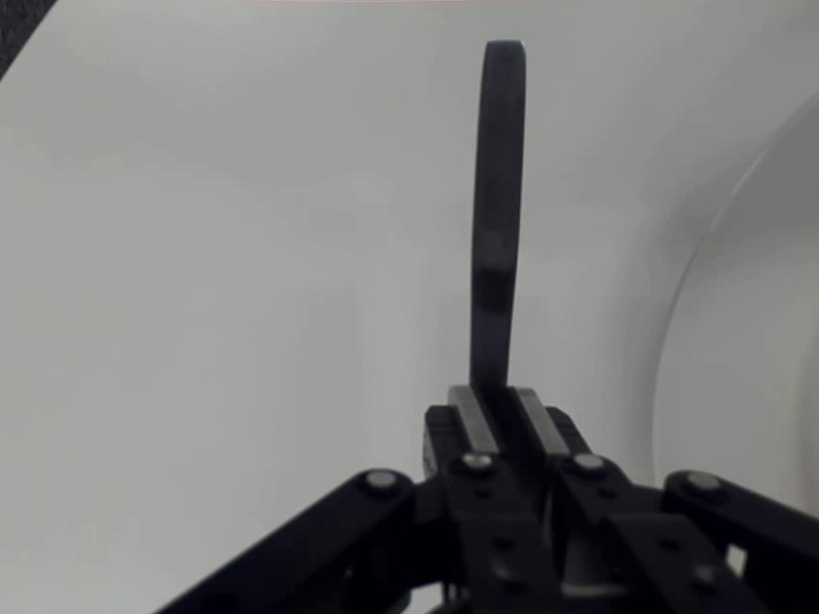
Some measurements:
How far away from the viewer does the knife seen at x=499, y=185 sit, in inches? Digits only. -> 6.3
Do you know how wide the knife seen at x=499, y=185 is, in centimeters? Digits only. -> 1.1
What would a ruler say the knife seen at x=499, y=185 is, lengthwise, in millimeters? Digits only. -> 84
